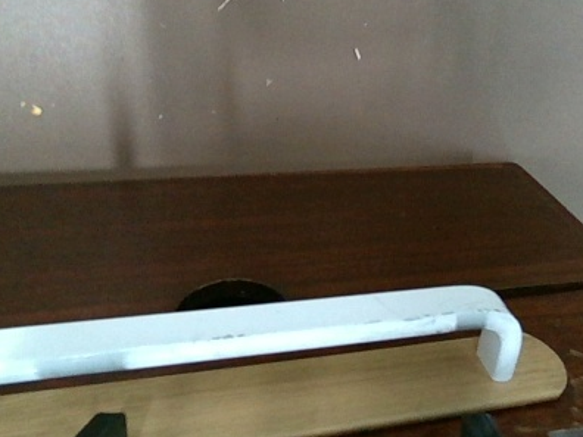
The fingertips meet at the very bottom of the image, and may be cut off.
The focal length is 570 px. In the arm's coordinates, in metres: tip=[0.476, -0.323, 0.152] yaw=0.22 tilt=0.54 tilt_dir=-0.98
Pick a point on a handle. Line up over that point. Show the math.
Handle: at (208, 339)
Going straight down, the gripper lands at: (294, 429)
Error right in the image ≈ -0.019 m
Error up in the image ≈ 0.037 m
Image right, in the arm's axes = (cos(yaw), sin(yaw)) = (cos(0.22), sin(0.22)) = (0.976, 0.218)
Image up, in the arm's axes = (-sin(yaw), cos(yaw)) = (-0.218, 0.976)
Move = error right × image right + error up × image up = -0.019 × (0.976, 0.218) + 0.037 × (-0.218, 0.976) = (-0.027, 0.032) m
New position = tip + move = (0.476, -0.323) + (-0.027, 0.032) = (0.449, -0.291) m
Distance to move = √((-0.027)² + 0.032²) = 0.042 m
Already lined up (within 0.02 m)? 0.042 ≥ 0.02, so no
